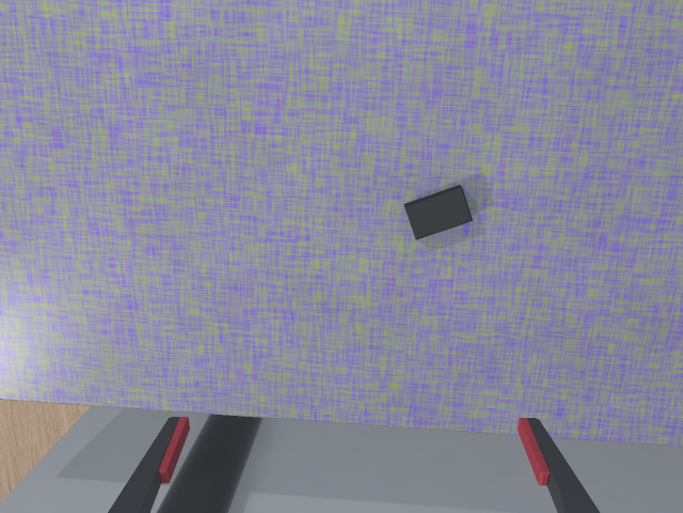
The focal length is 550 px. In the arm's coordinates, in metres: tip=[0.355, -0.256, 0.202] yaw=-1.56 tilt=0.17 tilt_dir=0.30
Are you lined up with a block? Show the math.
Block: pixel (438, 212)
Going straight down, the gripper lands at: (368, 229)
Offset right in the picture ≈ 0.045 m
Offset up in the picture ≈ 0.016 m
Picture right, in the arm's axes = (cos(yaw), sin(yaw)) = (cos(-1.56), sin(-1.56)) = (0.011, -1.000)
Picture up, in the arm's axes = (-sin(yaw), cos(yaw)) = (1.000, 0.011)
Move = offset right × picture right + offset up × picture up = 0.045 × (0.011, -1.000) + 0.016 × (1.000, 0.011) = (0.016, -0.045) m
Target = tip + move = (0.355, -0.256) + (0.016, -0.045) = (0.371, -0.301) m
Distance to move = √(0.016² + (-0.045)²) = 0.048 m
Lined up (within 0.02 m)? 0.048 ≥ 0.02, so no
